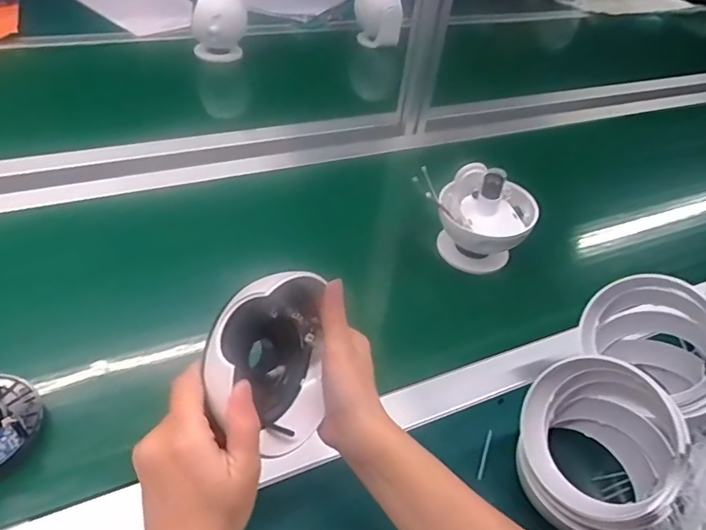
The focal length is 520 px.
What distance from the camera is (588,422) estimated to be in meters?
0.487

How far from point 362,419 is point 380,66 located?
96.1 cm

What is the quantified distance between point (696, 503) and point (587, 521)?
0.408 ft

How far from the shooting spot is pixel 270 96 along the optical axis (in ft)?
4.333

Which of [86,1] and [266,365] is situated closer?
[266,365]

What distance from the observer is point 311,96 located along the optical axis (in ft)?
4.250

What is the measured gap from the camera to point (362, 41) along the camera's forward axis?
114.3 cm

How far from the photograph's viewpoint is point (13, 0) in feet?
3.591

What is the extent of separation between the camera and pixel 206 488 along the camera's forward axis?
0.902 feet

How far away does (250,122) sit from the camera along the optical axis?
1.401m

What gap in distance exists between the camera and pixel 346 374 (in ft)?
1.161

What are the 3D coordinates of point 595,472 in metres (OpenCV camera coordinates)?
(0.229, 0.196, 0.491)

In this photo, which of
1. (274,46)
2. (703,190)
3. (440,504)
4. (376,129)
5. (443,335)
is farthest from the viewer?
(443,335)

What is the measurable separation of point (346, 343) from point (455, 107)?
1144 millimetres

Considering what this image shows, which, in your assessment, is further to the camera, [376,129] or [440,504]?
[376,129]

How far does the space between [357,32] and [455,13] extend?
1250 millimetres

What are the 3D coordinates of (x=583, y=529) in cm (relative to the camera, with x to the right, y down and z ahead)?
(17.8, 20.5, 40.2)

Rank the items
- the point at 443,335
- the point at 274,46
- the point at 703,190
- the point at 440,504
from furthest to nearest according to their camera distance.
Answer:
the point at 443,335 > the point at 274,46 > the point at 703,190 > the point at 440,504

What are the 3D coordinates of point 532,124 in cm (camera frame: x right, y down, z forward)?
(47.3, -36.9, 136.8)

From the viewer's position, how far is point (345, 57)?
1187mm

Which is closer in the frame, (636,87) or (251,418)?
(251,418)

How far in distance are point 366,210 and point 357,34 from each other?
43.4 cm

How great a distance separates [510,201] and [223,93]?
67.1cm
